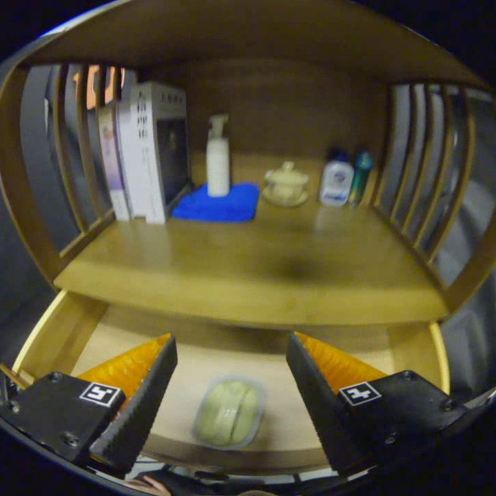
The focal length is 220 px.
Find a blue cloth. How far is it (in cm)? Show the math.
Pixel: (215, 204)
Edge pixels: (178, 202), (256, 202)
Apparent size = 256 − 178 = 78 px
Actual size ≈ 12.7 cm
Distance from the camera = focal length × actual size / apparent size = 220 × 12.7 / 78 = 35.8 cm
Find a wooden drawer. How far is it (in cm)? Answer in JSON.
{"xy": [60, 337], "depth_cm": 20.7}
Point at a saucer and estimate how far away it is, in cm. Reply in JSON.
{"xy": [286, 202], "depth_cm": 38.6}
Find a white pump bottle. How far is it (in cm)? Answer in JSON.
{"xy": [218, 158], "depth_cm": 39.0}
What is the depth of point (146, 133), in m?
0.257
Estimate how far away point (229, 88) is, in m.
0.322
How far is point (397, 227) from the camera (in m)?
0.328
